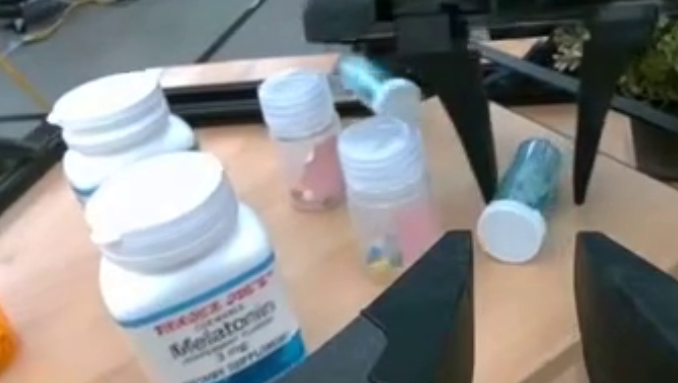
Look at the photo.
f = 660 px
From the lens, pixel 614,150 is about 559 millimetres away.
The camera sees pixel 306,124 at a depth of 308 millimetres.
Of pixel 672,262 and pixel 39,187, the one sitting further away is pixel 39,187.
